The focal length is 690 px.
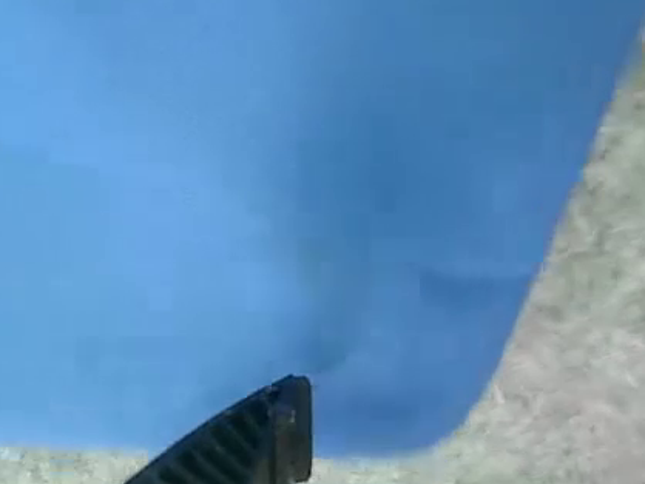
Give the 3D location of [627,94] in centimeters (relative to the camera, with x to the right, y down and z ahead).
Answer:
(6.0, -2.9, 13.5)

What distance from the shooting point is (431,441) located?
200mm

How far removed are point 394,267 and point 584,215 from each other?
0.143 ft

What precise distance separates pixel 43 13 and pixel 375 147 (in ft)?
0.209

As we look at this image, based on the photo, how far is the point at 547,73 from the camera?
0.434 ft

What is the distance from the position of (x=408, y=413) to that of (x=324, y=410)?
0.023 metres

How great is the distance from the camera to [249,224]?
0.499 ft

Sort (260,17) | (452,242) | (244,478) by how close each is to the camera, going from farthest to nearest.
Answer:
(452,242) → (260,17) → (244,478)

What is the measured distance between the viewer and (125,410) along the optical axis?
0.188m

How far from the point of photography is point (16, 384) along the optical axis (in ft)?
0.594

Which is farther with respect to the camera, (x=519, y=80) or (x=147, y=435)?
(x=147, y=435)

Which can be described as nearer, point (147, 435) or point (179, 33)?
point (179, 33)

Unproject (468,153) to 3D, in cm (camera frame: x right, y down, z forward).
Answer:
(3.0, -1.8, 14.2)

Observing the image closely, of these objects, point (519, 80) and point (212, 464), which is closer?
point (212, 464)

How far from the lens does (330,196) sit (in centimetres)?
14.8

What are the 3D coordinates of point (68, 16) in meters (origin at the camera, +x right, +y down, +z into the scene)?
(-0.044, -0.039, 0.126)

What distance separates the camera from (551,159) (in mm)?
143

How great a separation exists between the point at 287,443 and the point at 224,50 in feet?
0.233

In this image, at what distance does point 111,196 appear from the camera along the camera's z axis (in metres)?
0.148

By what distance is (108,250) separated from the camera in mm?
156

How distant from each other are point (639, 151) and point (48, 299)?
13.4 cm

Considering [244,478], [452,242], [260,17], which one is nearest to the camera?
[244,478]

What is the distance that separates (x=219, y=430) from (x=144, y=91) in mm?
64
